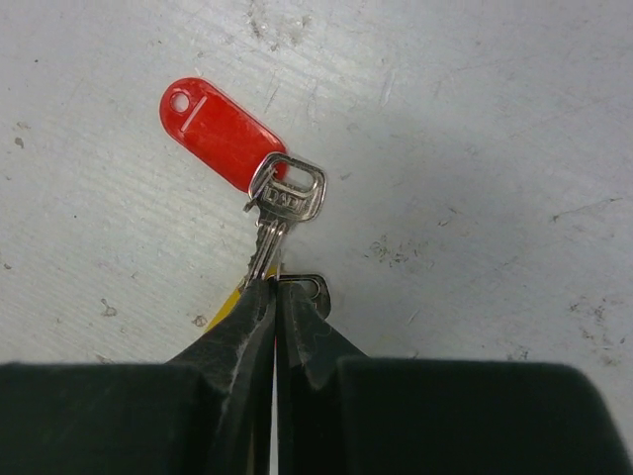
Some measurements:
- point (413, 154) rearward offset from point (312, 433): 9.3 cm.
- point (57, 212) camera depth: 15.5 cm.
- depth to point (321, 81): 14.1 cm.
